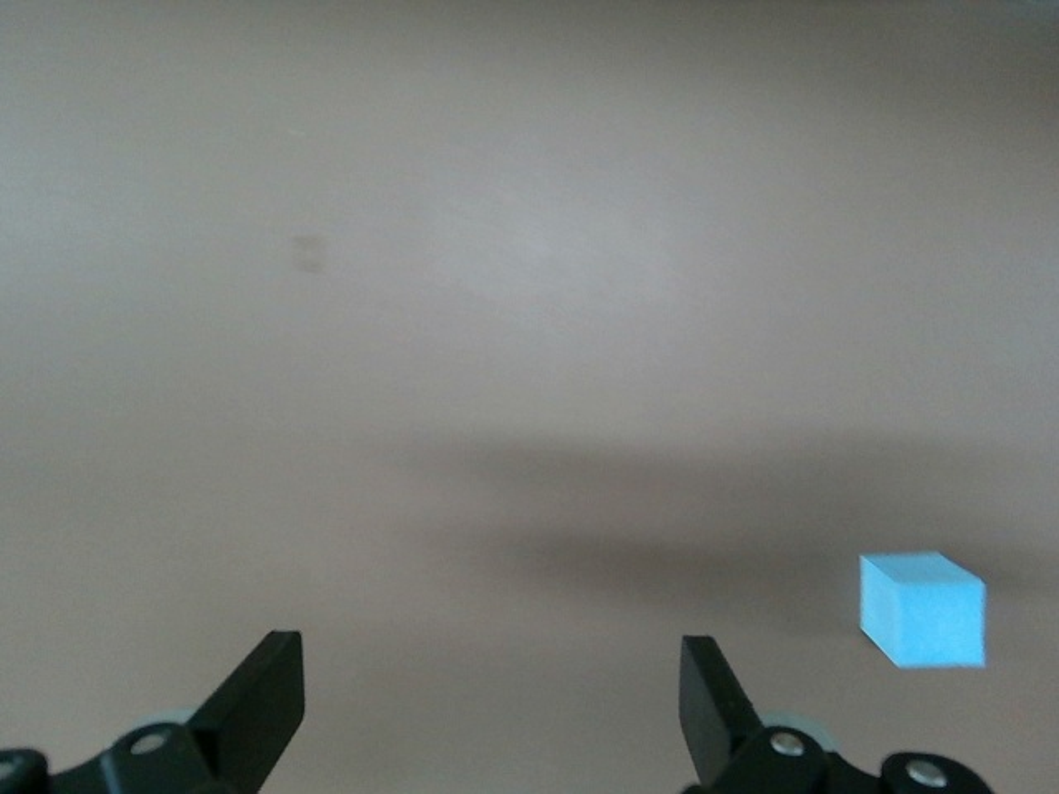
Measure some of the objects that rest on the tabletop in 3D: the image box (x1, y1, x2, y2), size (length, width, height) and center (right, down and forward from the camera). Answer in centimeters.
1. light blue cube: [860, 552, 986, 668]; [7.6, 7.5, 3.7]; [29.9, 16.3, 48.5] cm

